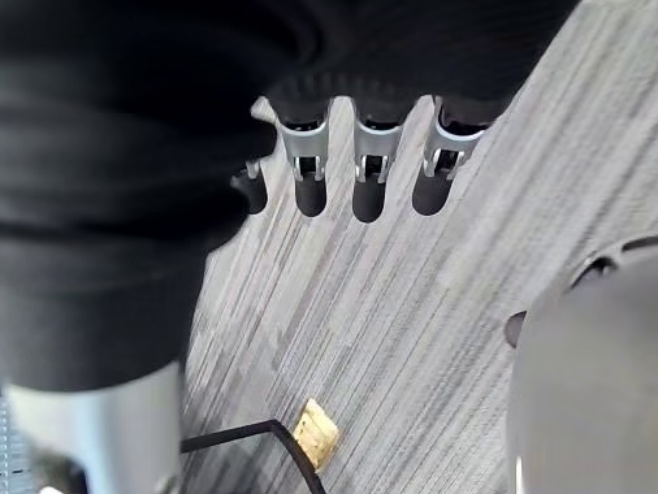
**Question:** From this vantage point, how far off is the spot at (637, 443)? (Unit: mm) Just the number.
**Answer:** 133

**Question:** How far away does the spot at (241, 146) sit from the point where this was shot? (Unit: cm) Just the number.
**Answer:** 6.4

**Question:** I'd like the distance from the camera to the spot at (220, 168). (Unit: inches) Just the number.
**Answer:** 2.4

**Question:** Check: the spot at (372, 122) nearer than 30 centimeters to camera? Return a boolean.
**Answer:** True

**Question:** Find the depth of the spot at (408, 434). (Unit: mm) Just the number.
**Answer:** 616

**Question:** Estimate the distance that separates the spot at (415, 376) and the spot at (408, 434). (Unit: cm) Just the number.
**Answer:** 9.4

